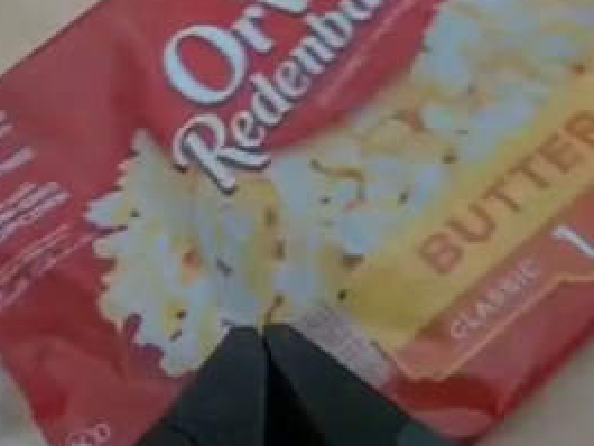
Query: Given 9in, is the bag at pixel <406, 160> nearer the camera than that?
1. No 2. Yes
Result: 2. Yes
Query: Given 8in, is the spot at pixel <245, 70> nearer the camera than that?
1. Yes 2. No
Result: 1. Yes
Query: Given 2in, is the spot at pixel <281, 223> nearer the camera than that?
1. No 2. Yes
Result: 1. No
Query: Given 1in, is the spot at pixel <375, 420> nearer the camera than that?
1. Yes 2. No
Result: 2. No
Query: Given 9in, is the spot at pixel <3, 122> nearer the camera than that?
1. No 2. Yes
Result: 2. Yes
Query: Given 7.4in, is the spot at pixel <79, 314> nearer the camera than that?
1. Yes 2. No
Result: 1. Yes
